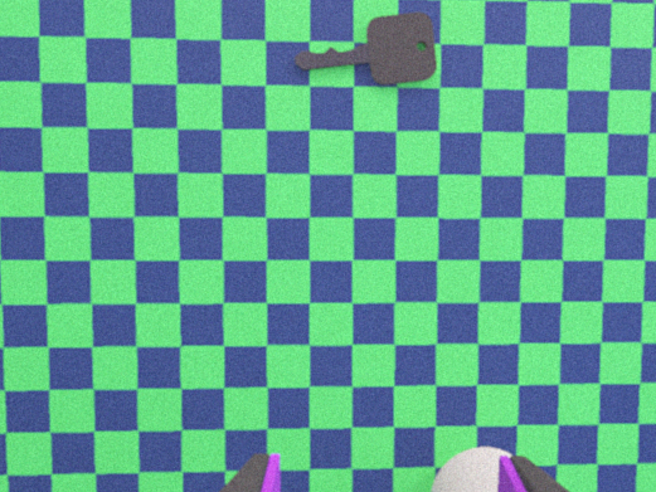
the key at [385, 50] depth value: 244 mm.
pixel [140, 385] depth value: 254 mm.
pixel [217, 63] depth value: 246 mm.
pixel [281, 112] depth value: 248 mm.
